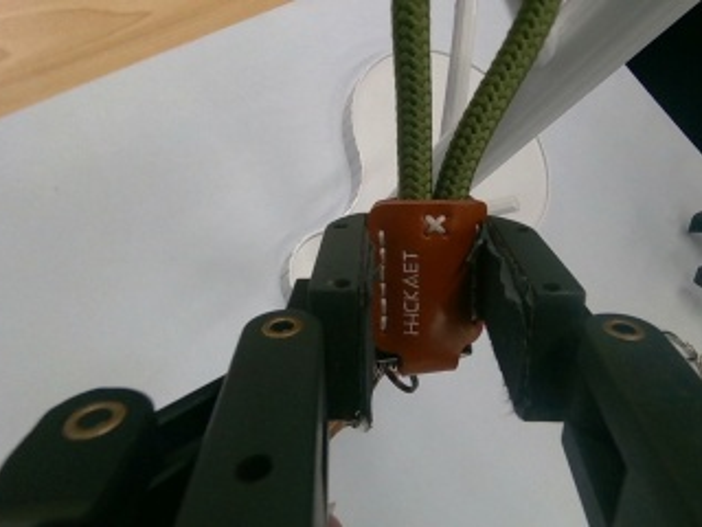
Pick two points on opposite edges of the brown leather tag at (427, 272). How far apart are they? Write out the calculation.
Real size ≈ 3.9 cm
Edge pixels: (427, 200), (427, 372)
Size in pixels = 372 - 200 = 172 px
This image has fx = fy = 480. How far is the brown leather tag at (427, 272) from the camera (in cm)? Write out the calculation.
Depth = focal length × real size / size in pixels = 480 × 3.9 / 172 = 10.9 cm
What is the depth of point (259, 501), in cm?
4.7
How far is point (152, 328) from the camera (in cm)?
22.9
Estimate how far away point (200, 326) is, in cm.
23.8
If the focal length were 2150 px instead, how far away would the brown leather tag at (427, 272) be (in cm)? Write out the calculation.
Depth = focal length × real size / size in pixels = 2150 × 3.9 / 172 = 48.8 cm
